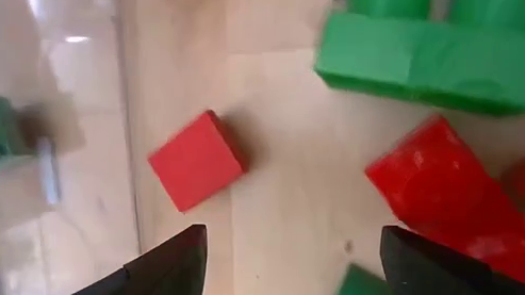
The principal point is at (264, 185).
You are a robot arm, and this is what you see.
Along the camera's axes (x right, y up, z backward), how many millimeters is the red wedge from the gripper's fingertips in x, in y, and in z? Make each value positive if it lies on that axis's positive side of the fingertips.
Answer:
50, 13, 1
